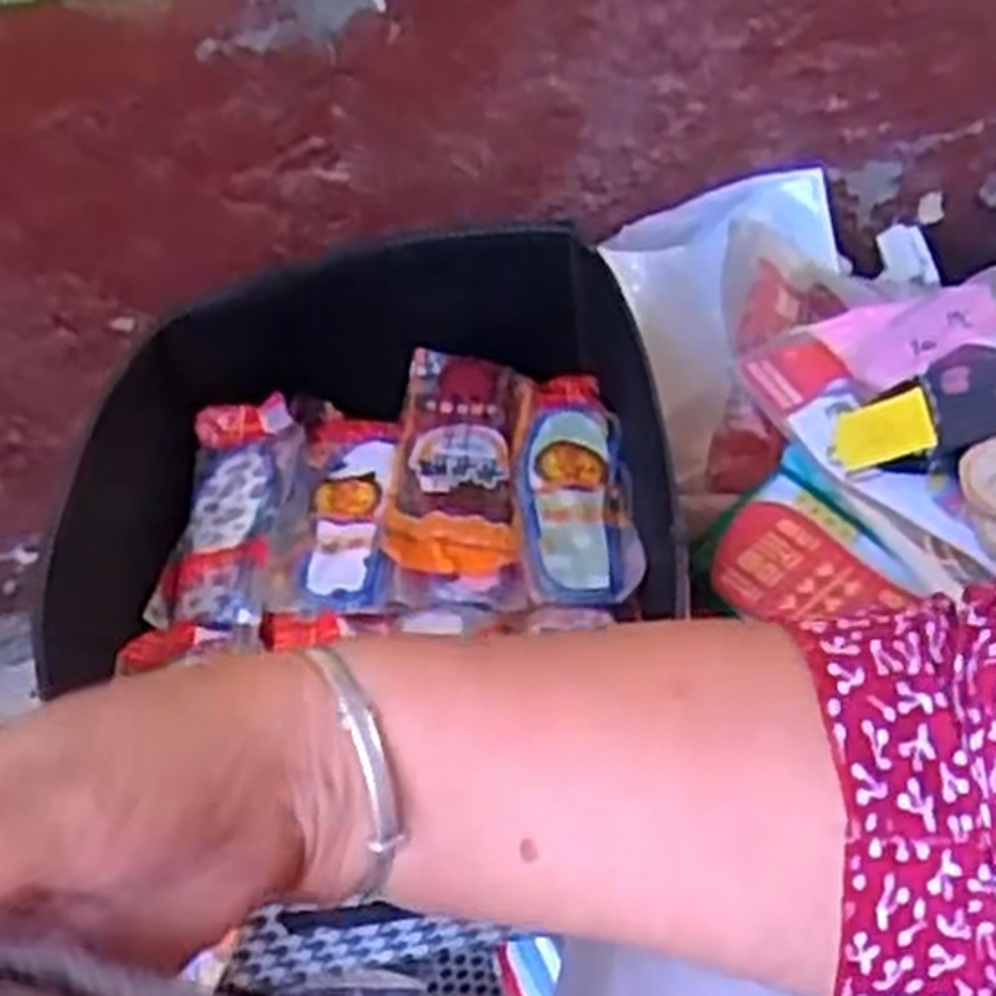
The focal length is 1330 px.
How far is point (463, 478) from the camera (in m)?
0.87
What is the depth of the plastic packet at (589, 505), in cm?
88.1
